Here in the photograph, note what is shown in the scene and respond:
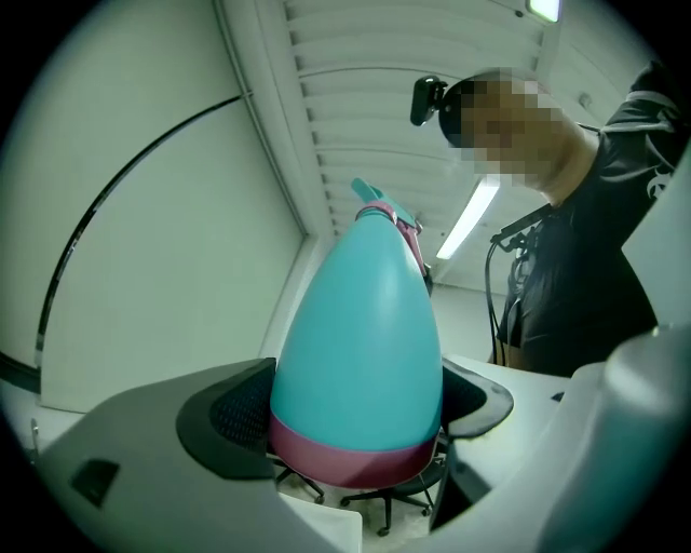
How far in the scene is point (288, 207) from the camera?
1.763 meters

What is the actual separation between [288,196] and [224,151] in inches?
33.97

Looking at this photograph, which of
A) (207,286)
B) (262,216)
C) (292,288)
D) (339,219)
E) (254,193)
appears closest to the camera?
(207,286)

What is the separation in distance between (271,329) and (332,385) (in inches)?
78.89

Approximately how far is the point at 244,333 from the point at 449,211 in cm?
264.0

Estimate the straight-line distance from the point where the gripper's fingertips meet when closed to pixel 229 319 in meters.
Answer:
1.556

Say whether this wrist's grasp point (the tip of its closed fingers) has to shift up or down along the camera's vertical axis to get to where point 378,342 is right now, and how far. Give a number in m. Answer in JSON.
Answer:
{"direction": "up", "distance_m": 0.026}

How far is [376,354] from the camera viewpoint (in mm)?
62

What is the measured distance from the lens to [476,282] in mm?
2530

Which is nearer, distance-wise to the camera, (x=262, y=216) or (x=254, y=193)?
(x=254, y=193)

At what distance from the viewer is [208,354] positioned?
990 mm

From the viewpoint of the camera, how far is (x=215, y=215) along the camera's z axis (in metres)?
0.920

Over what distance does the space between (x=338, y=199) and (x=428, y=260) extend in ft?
5.861

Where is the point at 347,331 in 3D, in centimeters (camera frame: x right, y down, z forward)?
(-0.2, 2.3, 6.8)

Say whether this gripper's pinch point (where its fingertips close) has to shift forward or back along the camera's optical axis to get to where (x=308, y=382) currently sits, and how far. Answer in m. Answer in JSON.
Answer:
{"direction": "back", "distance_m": 0.047}

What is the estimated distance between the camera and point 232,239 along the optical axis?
3.672 feet

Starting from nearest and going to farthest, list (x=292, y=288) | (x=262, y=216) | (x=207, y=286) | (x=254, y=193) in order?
(x=207, y=286) → (x=254, y=193) → (x=262, y=216) → (x=292, y=288)

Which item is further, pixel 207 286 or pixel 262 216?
pixel 262 216

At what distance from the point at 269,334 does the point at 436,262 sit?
9.027 ft

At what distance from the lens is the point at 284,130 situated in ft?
3.475

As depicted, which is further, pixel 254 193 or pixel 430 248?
pixel 430 248

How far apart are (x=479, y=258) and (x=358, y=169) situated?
7.064 ft

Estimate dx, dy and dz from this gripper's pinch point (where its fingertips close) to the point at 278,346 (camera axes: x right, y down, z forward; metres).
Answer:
(-0.830, 0.725, 1.556)

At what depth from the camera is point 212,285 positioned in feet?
3.286

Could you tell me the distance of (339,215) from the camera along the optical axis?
227.7 centimetres

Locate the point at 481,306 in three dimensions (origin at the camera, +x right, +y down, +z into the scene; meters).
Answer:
(2.350, 0.534, 2.499)

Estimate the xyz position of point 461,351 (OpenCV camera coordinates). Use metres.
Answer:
(1.784, 1.214, 2.230)
